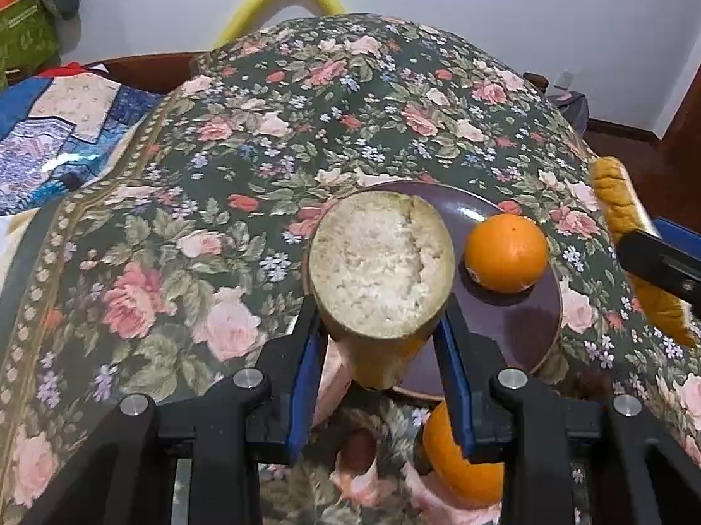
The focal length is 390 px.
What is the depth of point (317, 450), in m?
0.18
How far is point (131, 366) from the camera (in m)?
0.18
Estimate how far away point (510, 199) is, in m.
0.39
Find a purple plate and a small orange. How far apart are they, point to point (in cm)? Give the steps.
Purple plate: at (523, 322), depth ≈ 26.4 cm
Small orange: at (506, 248), depth ≈ 26.4 cm
Difference in the image plane ≈ 5.8 cm
Depth difference = 26.4 - 26.4 = 0.0 cm
Distance = √(difference in the image plane² + depth difference²) = √(5.8² + 0.0²) = 5.8 cm
